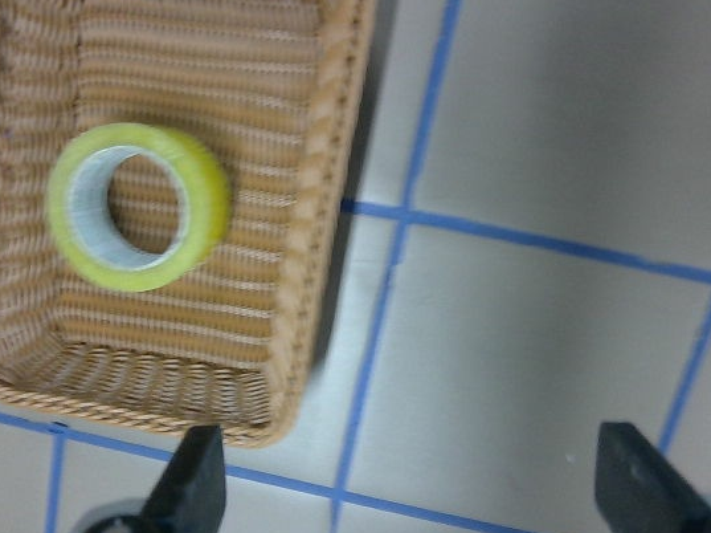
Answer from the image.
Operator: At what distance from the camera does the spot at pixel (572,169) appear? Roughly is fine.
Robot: About 439 mm from the camera.
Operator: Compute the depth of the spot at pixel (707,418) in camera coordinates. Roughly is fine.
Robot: Somewhere near 468 mm.
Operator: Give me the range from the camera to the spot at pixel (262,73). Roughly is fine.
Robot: It's 435 mm away.
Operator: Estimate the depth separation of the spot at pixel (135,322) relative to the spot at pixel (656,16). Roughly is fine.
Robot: It's 65 mm deeper.
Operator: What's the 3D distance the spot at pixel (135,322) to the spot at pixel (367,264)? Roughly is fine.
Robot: 184 mm
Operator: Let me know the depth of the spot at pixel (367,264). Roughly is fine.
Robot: The depth is 466 mm.
